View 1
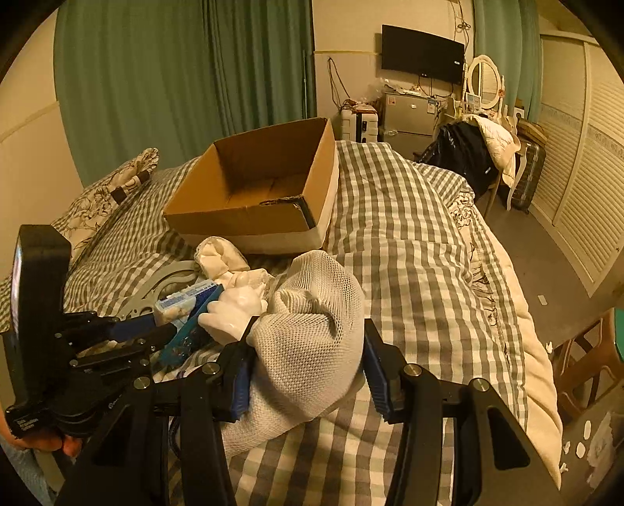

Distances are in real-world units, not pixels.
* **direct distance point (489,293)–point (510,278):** 14.6cm
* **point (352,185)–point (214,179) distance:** 24.2cm
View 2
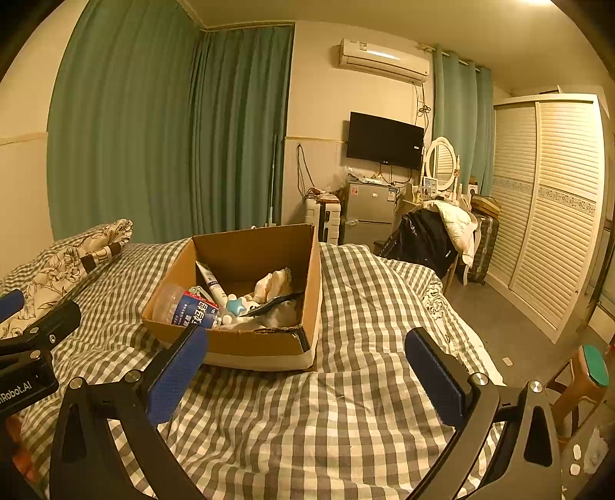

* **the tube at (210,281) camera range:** 37.3cm
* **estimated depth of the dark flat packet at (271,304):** 28.3cm
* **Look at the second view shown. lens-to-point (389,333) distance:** 29.0cm
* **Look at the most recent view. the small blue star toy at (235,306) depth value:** 31.7cm
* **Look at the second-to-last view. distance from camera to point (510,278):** 36.1cm
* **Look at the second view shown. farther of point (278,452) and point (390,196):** point (390,196)
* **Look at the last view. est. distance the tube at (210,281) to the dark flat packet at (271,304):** 14.9cm
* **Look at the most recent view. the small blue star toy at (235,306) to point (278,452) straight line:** 21.0cm
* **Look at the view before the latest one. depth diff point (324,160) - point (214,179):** -10.5cm
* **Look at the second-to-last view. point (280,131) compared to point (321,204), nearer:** point (321,204)
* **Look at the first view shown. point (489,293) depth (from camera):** 29.2cm
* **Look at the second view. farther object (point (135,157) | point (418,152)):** point (418,152)
